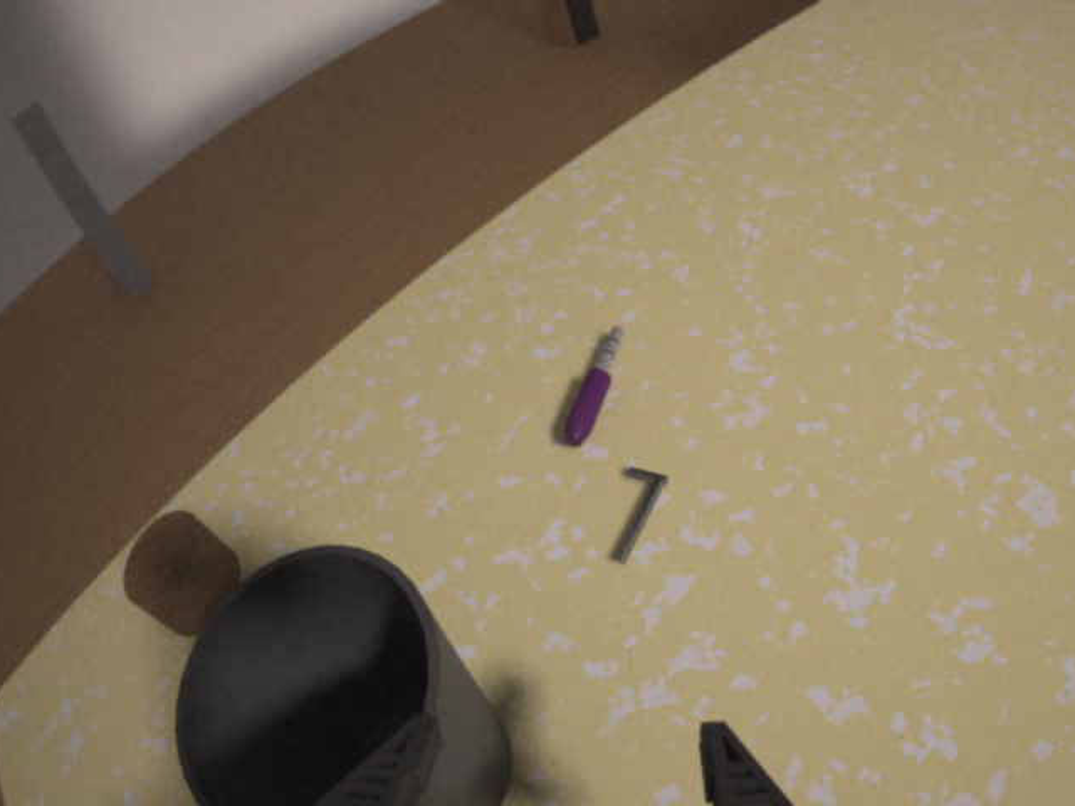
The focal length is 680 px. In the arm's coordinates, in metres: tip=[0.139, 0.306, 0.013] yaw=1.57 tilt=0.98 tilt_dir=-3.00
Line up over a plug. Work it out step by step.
Plug: at (592, 393)
Where the gripper would land if lowered vertically: (641, 794)
Error right in the picture ≈ -0.017 m
Error up in the picture ≈ 0.155 m
Picture right, in the arm's axes = (cos(yaw), sin(yaw)) = (cos(1.57), sin(1.57)) = (0.001, 1.000)
Picture up, in the arm's axes = (-sin(yaw), cos(yaw)) = (-1.000, 0.001)
Move = error right · picture right + error up · picture up = -0.017 · (0.001, 1.000) + 0.155 · (-1.000, 0.001) = (-0.155, -0.017) m
New position = tip + move = (0.139, 0.306) + (-0.155, -0.017) = (-0.016, 0.289) m
Length of the move = √((-0.155)² + (-0.017)²) = 0.156 m
Lined up before the move (within 0.02 m)? 0.156 ≥ 0.02, so no
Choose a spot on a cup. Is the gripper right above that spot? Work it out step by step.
Cup: at (328, 687)
Where the gripper would land if lowered vertically: (641, 794)
Error right in the picture ≈ -0.096 m
Error up in the picture ≈ 0.025 m
Picture right, in the arm's axes = (cos(yaw), sin(yaw)) = (cos(1.57), sin(1.57)) = (0.001, 1.000)
Picture up, in the arm's axes = (-sin(yaw), cos(yaw)) = (-1.000, 0.001)
Move = error right · picture right + error up · picture up = -0.096 · (0.001, 1.000) + 0.025 · (-1.000, 0.001) = (-0.025, -0.096) m
New position = tip + move = (0.139, 0.306) + (-0.025, -0.096) = (0.114, 0.210) m
Length of the move = √((-0.025)² + (-0.096)²) = 0.099 m
Lined up (within 0.02 m)? 0.099 ≥ 0.02, so no
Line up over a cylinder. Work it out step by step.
Cylinder: at (180, 573)
Where the gripper would land if lowered vertically: (641, 794)
Error right in the picture ≈ -0.187 m
Error up in the picture ≈ 0.070 m
Picture right, in the arm's axes = (cos(yaw), sin(yaw)) = (cos(1.57), sin(1.57)) = (0.001, 1.000)
Picture up, in the arm's axes = (-sin(yaw), cos(yaw)) = (-1.000, 0.001)
Move = error right · picture right + error up · picture up = -0.187 · (0.001, 1.000) + 0.070 · (-1.000, 0.001) = (-0.070, -0.187) m
New position = tip + move = (0.139, 0.306) + (-0.070, -0.187) = (0.069, 0.119) m
Length of the move = √((-0.070)² + (-0.187)²) = 0.200 m
Lined up before the move (within 0.02 m)? 0.200 ≥ 0.02, so no
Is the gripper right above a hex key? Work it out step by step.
Hex key: at (644, 511)
Where the gripper would land if lowered vertically: (641, 794)
Error right in the picture ≈ 0.003 m
Error up in the picture ≈ 0.100 m
Picture right, in the arm's axes = (cos(yaw), sin(yaw)) = (cos(1.57), sin(1.57)) = (0.001, 1.000)
Picture up, in the arm's axes = (-sin(yaw), cos(yaw)) = (-1.000, 0.001)
Move = error right · picture right + error up · picture up = 0.003 · (0.001, 1.000) + 0.100 · (-1.000, 0.001) = (-0.100, 0.003) m
New position = tip + move = (0.139, 0.306) + (-0.100, 0.003) = (0.039, 0.309) m
Length of the move = √((-0.100)² + 0.003²) = 0.100 m
Lined up (within 0.02 m)? 0.100 ≥ 0.02, so no
